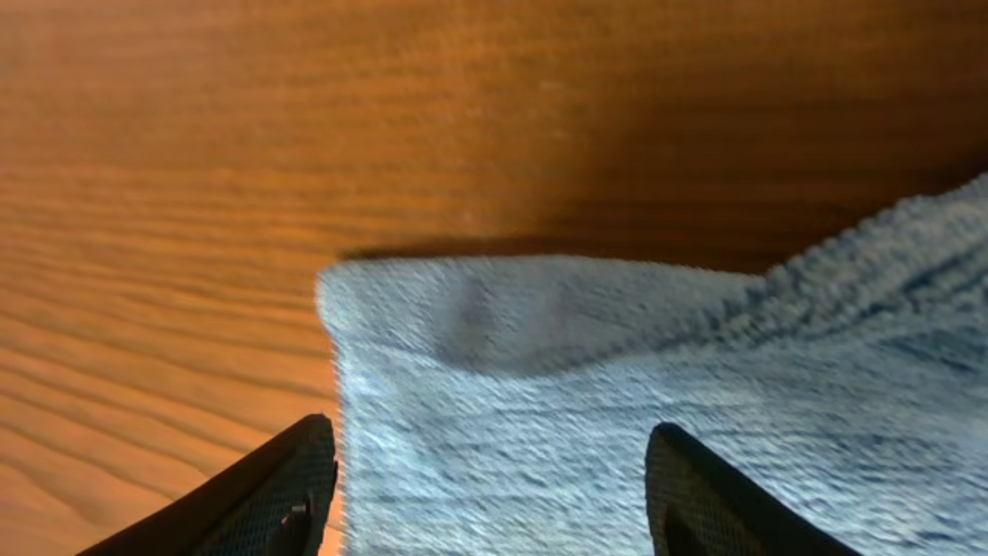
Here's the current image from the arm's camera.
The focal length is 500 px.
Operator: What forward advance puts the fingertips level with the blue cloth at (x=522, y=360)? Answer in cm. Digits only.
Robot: 3.9
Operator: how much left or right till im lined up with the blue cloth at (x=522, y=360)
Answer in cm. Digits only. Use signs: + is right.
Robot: 0.9
